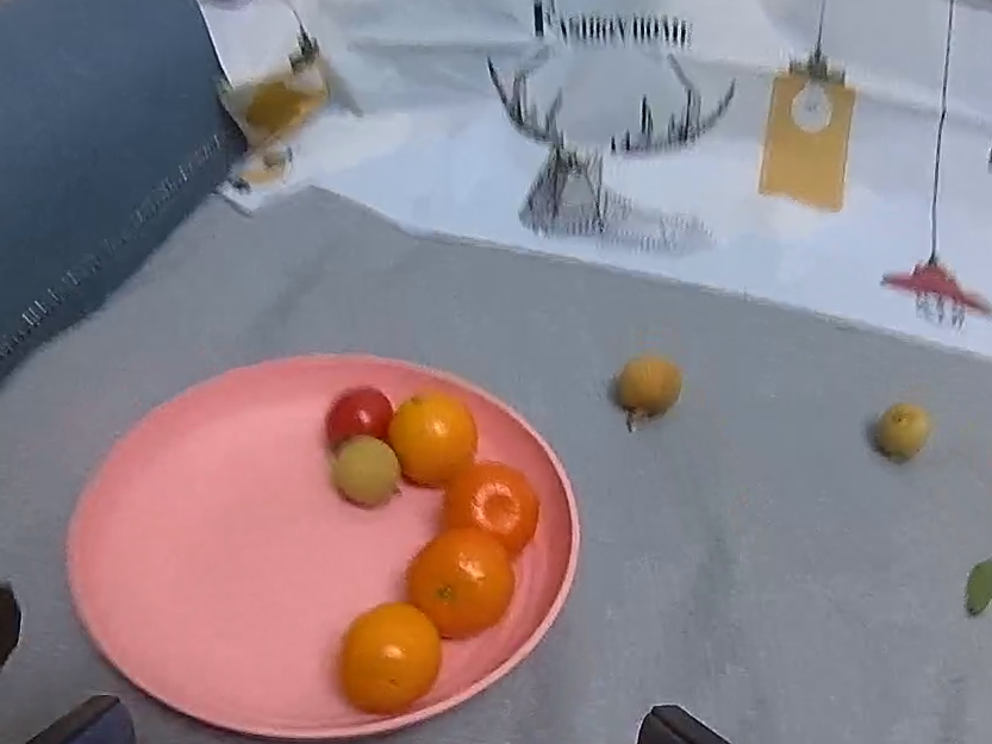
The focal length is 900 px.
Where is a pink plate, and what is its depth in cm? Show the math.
Pixel: (219, 562)
Opposite edges: (67, 547), (578, 547)
Apparent size = 578 - 67 = 511 px
Actual size ~ 19.9 cm
Depth = focal length * actual size / apparent size = 900 * 19.9 / 511 = 35.0 cm
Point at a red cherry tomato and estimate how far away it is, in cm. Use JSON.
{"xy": [359, 412], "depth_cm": 39.0}
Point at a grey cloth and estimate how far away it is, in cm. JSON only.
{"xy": [768, 579], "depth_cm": 34.3}
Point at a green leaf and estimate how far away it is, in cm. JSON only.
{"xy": [980, 585], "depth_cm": 32.9}
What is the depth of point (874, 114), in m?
0.518
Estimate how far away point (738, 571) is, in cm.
34.7
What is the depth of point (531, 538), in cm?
34.4
